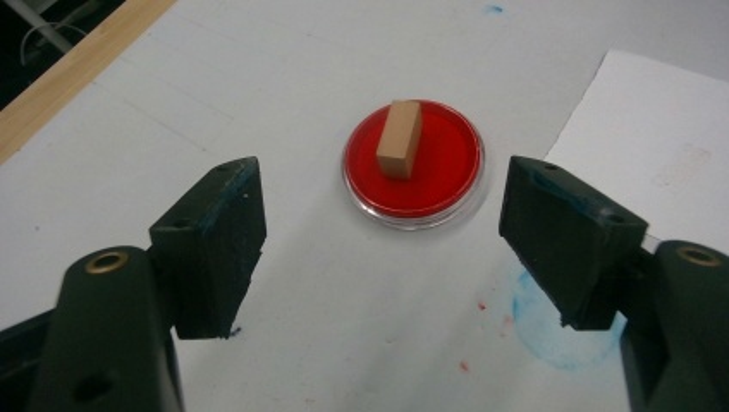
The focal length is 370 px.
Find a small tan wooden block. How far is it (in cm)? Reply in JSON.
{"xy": [398, 139], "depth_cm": 18.5}
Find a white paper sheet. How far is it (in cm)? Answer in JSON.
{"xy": [642, 145], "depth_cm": 19.7}
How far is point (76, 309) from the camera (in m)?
0.060
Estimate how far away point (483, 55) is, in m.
0.244
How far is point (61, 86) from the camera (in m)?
0.342
